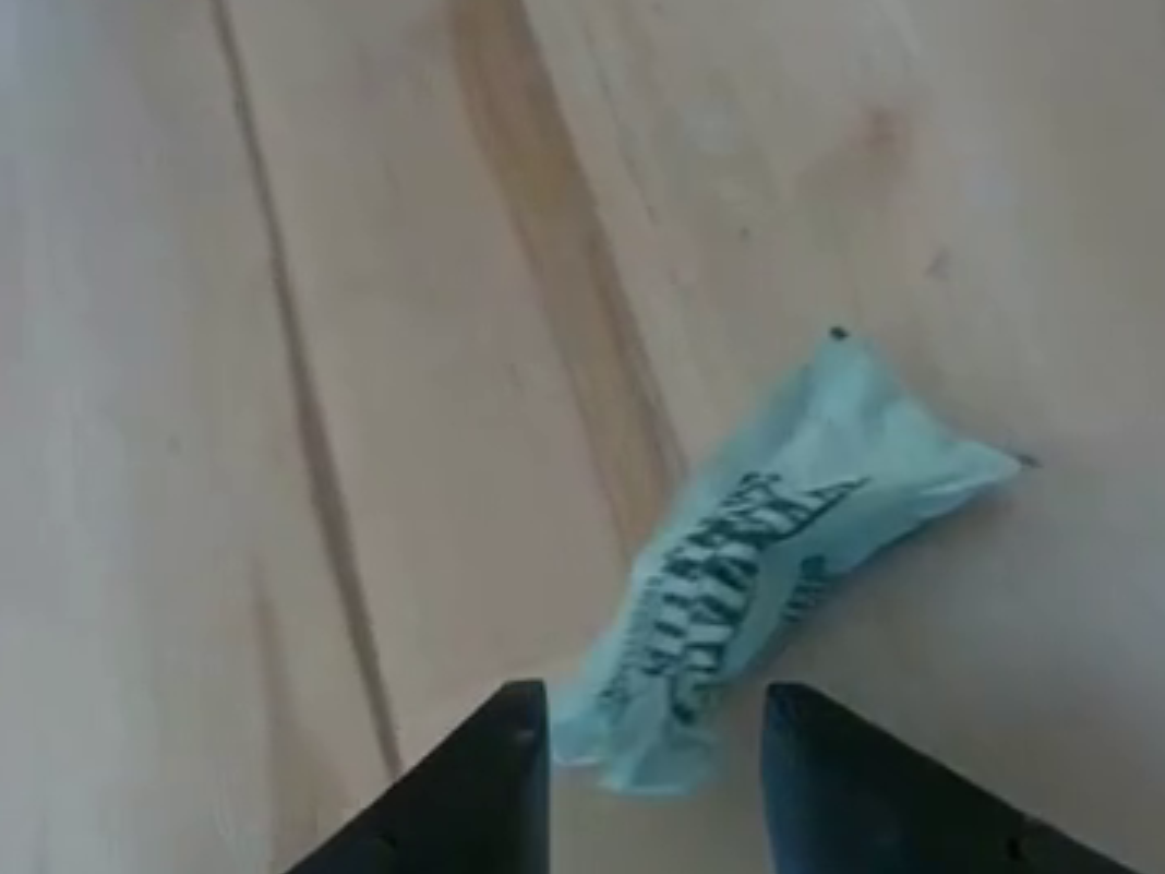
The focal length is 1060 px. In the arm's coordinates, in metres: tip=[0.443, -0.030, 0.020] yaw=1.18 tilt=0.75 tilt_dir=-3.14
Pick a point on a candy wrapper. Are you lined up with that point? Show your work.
Candy wrapper: at (767, 567)
Spot straight below the gripper: (661, 728)
Offset right in the image ≈ 0.013 m
Offset up in the image ≈ 0.014 m
Image right, in the arm's axes = (cos(yaw), sin(yaw)) = (cos(1.18), sin(1.18)) = (0.381, 0.925)
Image up, in the arm's axes = (-sin(yaw), cos(yaw)) = (-0.925, 0.381)
Move = offset right × image right + offset up × image up = 0.013 × (0.381, 0.925) + 0.014 × (-0.925, 0.381) = (-0.008, 0.017) m
Target = tip + move = (0.443, -0.030) + (-0.008, 0.017) = (0.435, -0.013) m
Distance to move = √((-0.008)² + 0.017²) = 0.019 m
Lined up (within 0.02 m)? 0.019 < 0.02, so yes
